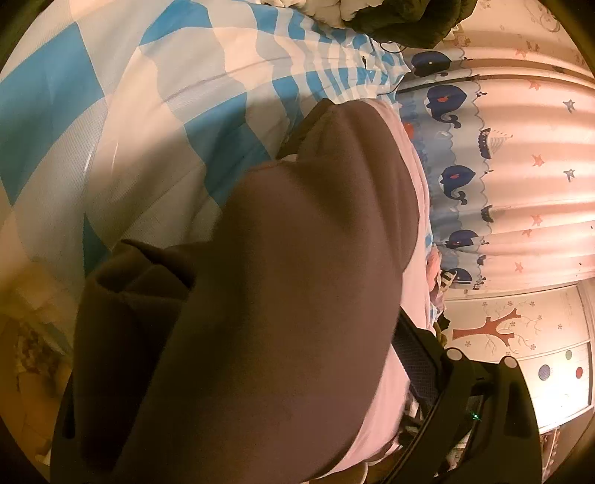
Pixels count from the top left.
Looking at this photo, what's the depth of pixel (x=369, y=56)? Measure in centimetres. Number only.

44.7

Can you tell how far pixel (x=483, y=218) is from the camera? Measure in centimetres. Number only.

103.6

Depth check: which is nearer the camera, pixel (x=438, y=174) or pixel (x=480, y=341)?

pixel (x=438, y=174)

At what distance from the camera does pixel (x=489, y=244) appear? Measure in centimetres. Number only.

114.2

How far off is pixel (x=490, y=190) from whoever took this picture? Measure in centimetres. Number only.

92.6

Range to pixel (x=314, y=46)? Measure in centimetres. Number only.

23.5

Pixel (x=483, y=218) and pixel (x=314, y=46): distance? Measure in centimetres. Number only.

137.3

